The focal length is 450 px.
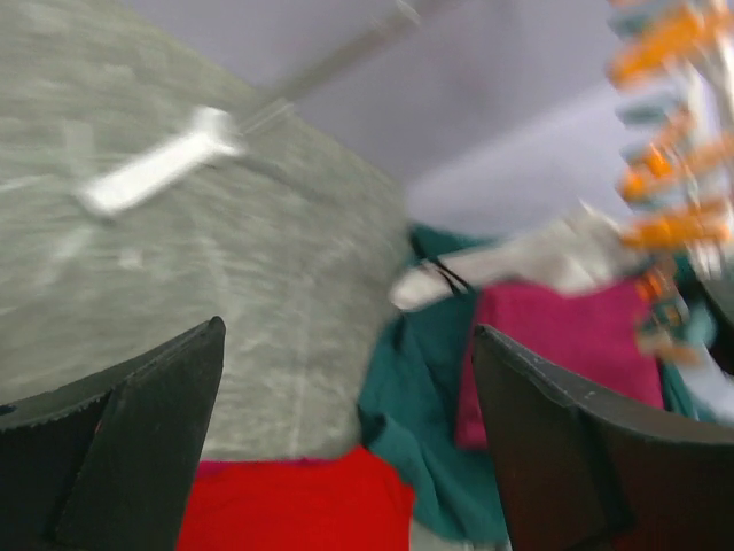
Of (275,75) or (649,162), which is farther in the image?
(275,75)

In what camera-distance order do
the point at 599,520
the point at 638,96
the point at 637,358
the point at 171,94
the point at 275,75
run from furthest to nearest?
1. the point at 638,96
2. the point at 275,75
3. the point at 637,358
4. the point at 171,94
5. the point at 599,520

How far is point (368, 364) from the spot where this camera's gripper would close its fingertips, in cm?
48.2

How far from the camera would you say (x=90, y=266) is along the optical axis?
1.114 feet

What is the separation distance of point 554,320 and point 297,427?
381 millimetres

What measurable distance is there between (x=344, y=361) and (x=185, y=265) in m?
0.24

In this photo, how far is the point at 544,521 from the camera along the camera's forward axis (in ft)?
0.29

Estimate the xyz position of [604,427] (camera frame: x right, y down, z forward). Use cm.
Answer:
(3.6, 2.3, 6.8)

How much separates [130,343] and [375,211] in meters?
0.54

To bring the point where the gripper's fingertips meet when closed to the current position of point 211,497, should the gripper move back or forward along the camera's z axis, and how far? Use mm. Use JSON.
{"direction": "forward", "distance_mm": 161}

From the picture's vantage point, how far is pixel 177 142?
1.414 ft

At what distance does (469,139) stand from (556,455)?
84.8 centimetres

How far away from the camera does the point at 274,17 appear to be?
52.4 cm

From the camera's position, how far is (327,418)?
510mm

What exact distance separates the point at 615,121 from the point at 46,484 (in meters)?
0.92

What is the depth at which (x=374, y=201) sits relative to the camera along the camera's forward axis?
0.82 metres

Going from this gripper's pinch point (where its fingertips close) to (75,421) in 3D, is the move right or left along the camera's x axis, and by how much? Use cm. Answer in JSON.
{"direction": "left", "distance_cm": 4.2}

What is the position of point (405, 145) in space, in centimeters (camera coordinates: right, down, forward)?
(7.4, -24.6, 83.0)

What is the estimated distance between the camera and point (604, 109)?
2.605 feet

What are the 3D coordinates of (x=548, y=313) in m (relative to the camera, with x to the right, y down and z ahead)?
(0.261, 0.050, 0.636)

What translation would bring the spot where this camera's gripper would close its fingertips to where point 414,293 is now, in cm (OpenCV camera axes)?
(4.6, -0.6, 21.3)

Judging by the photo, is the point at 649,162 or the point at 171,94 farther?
the point at 171,94

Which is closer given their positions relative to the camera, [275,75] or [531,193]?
[275,75]

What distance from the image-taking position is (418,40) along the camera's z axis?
60.6 centimetres

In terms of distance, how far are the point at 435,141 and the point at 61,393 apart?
82.9cm

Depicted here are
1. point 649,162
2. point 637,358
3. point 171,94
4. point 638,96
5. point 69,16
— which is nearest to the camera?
point 649,162

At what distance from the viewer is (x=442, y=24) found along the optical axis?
588 mm
